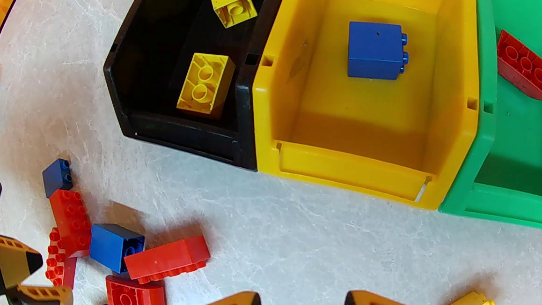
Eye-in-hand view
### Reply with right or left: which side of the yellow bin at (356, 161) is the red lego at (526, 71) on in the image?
right

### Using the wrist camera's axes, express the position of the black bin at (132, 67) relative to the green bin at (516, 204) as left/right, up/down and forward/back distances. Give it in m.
left by 0.27 metres; up by 0.10 metres; forward by 0.05 metres

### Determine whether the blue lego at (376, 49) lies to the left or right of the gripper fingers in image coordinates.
right

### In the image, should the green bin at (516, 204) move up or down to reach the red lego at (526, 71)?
up

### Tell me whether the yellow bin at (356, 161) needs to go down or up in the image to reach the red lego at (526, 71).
up

